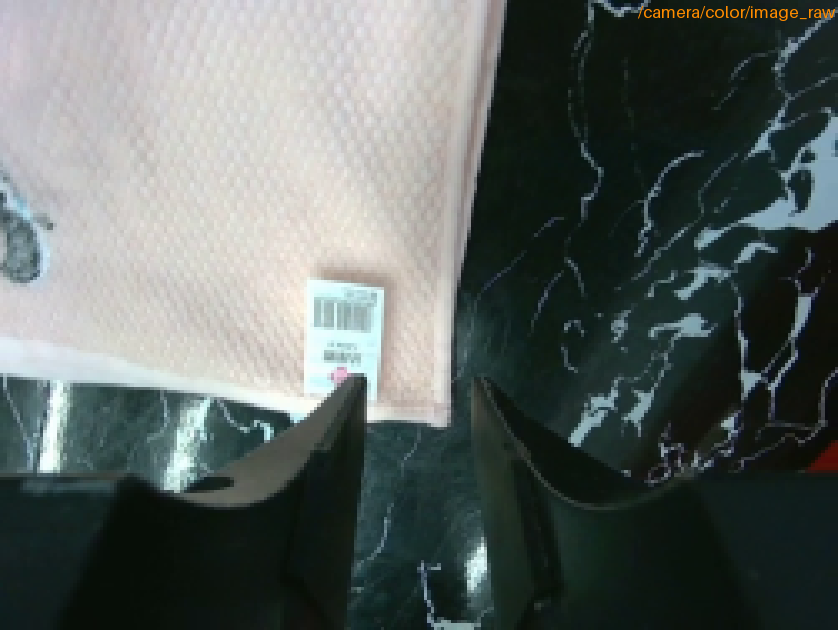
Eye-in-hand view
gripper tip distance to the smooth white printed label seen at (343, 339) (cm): 6.4
